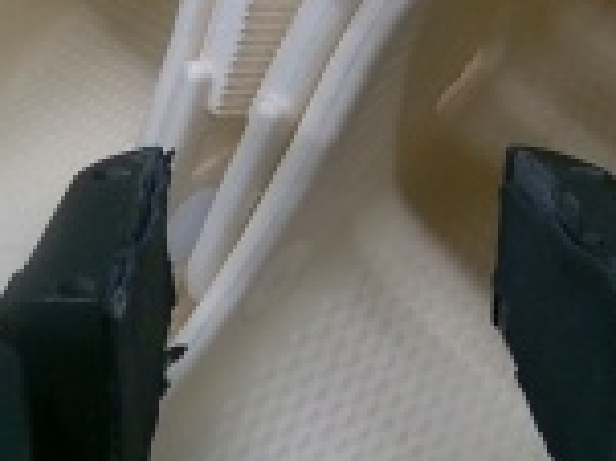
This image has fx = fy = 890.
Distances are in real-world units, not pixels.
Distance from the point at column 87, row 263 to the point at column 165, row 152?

~4.3 centimeters

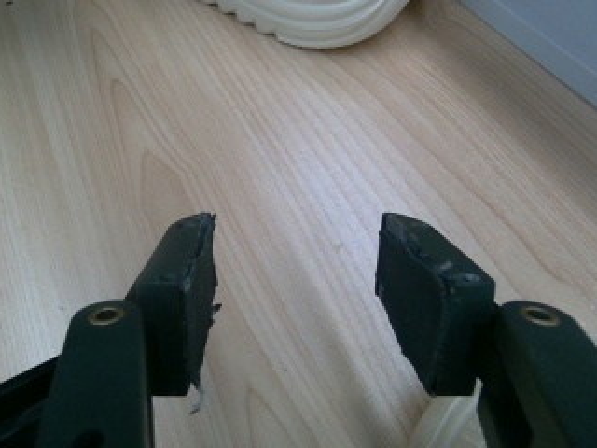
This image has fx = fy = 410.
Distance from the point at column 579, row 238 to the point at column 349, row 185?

~9.4 centimeters

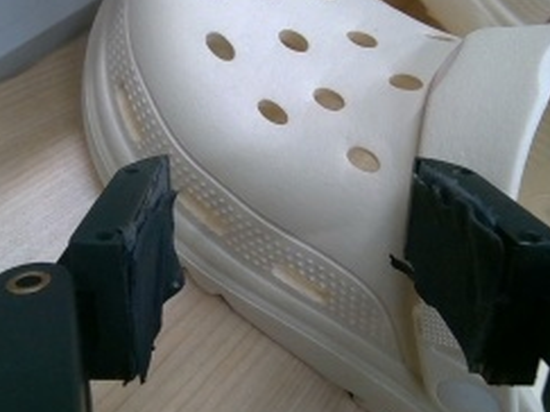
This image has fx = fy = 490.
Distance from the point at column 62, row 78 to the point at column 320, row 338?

~13.4 centimeters

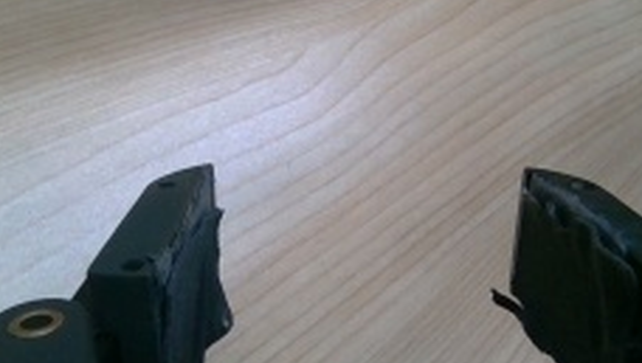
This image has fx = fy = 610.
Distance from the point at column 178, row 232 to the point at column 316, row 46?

~13.2 centimeters

